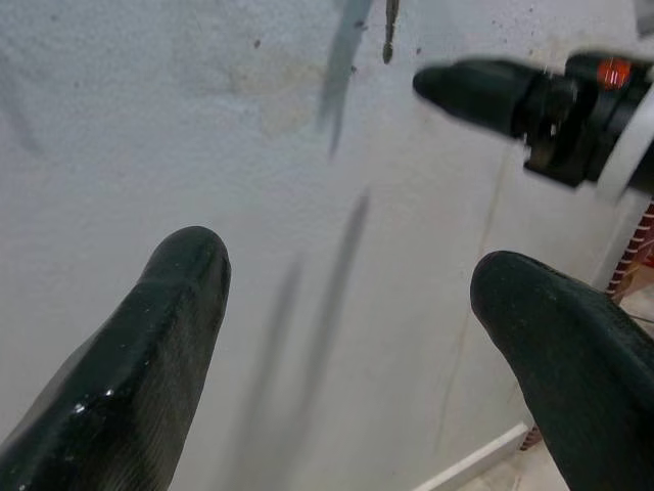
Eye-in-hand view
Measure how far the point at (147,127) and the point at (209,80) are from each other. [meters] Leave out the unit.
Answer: 0.046
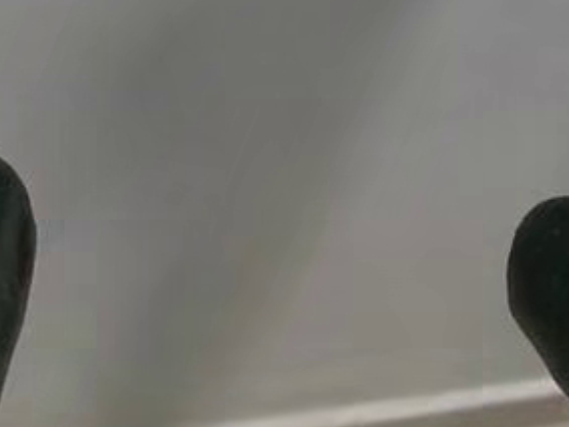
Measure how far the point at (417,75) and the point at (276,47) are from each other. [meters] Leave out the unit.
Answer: 0.075
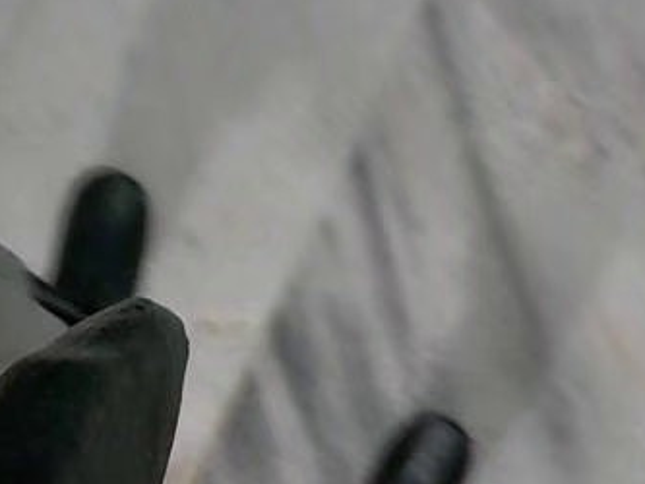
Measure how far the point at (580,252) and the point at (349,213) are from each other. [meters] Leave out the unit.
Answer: 0.186
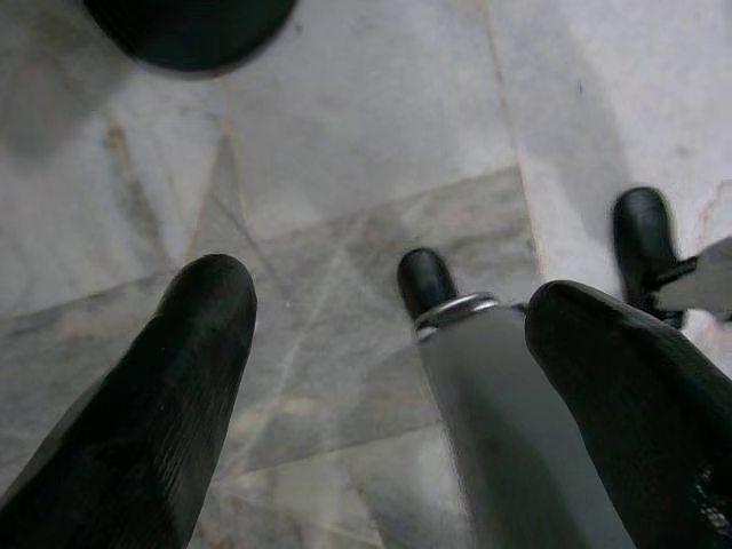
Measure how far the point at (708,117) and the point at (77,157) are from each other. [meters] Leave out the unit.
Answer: 0.828
